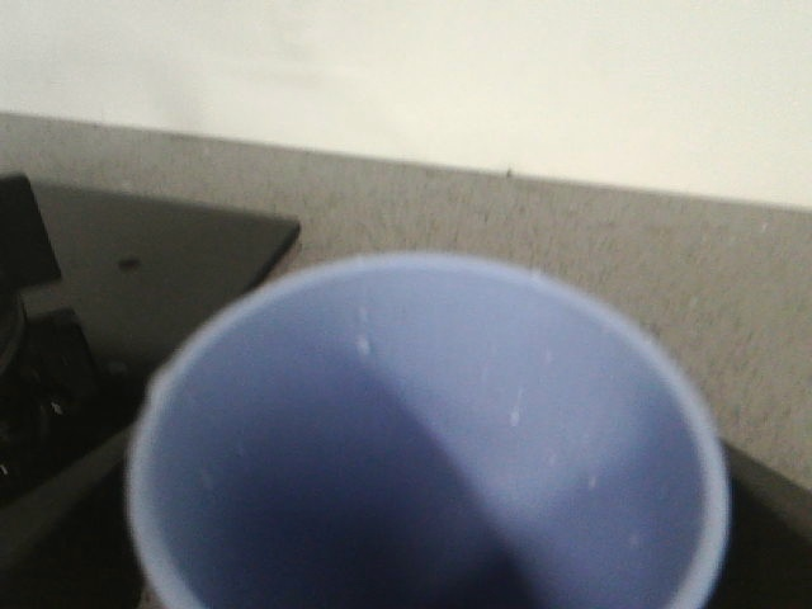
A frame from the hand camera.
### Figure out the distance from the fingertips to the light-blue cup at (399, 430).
14 millimeters

